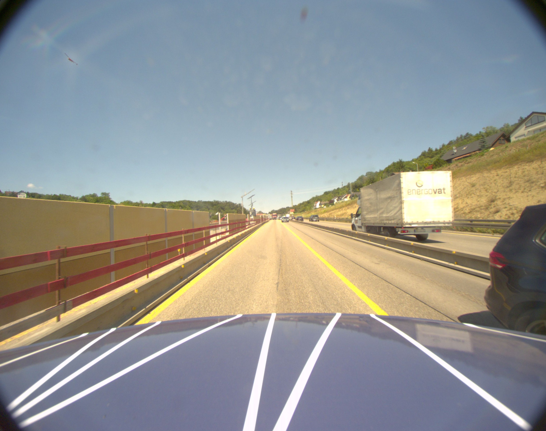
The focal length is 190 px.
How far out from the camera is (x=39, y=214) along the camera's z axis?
23.3ft

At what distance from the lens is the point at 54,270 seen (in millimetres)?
2898

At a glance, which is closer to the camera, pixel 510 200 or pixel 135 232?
pixel 135 232

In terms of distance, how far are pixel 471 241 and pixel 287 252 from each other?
266 inches

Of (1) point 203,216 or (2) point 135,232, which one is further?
(1) point 203,216

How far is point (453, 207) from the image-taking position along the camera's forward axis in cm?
779

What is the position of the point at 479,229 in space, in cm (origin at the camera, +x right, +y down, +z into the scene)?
(246, 14, 229)

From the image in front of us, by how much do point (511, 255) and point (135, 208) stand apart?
15.0 m

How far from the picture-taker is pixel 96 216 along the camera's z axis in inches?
368

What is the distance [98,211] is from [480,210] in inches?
1086

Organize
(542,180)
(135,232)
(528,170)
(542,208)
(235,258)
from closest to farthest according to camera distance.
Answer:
1. (235,258)
2. (135,232)
3. (542,208)
4. (542,180)
5. (528,170)

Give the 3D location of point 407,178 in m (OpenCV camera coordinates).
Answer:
(5.74, -1.66, 8.26)

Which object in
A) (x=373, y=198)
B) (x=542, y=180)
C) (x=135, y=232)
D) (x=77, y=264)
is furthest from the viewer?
(x=542, y=180)

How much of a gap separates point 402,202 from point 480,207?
15235 mm

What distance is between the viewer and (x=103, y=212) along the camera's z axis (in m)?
9.71

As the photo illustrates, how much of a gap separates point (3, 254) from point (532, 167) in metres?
34.2

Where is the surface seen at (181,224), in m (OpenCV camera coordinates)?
(-8.46, 0.58, 17.60)

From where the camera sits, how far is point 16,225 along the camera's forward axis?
6.47 metres

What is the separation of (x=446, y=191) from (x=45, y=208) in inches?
621

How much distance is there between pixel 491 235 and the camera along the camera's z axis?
2.25 meters

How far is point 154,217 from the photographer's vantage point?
13737 millimetres

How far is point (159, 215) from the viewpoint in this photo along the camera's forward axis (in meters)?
14.4

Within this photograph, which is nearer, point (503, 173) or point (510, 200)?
point (510, 200)
